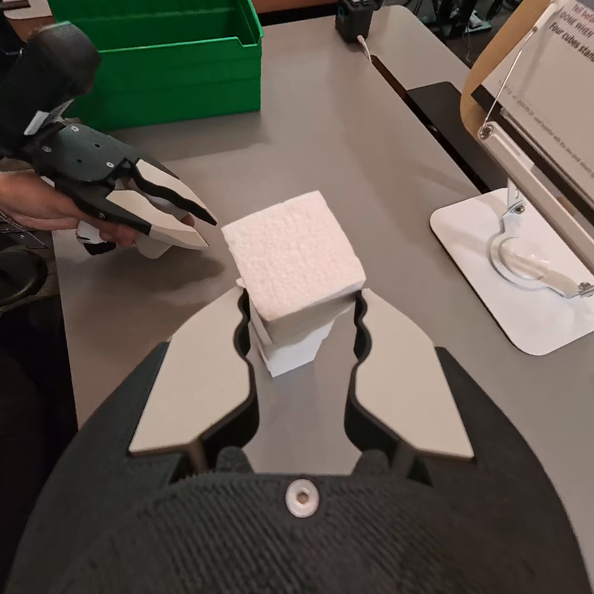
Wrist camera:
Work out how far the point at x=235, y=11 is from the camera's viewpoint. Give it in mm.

495 millimeters.

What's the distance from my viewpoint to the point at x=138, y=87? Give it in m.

It's about 0.397 meters away.

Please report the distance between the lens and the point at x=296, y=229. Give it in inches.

It's roughly 4.9 inches from the lens.

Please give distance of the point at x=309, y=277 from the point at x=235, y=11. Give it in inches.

24.4 inches or so.

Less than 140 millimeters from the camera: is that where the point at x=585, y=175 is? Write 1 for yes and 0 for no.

0

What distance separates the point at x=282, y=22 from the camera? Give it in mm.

The depth is 613 millimeters.

